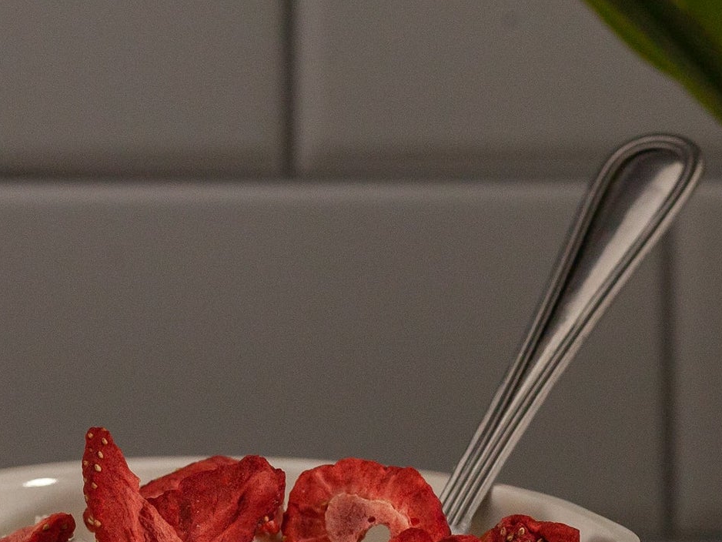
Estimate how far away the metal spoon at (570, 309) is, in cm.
86.6
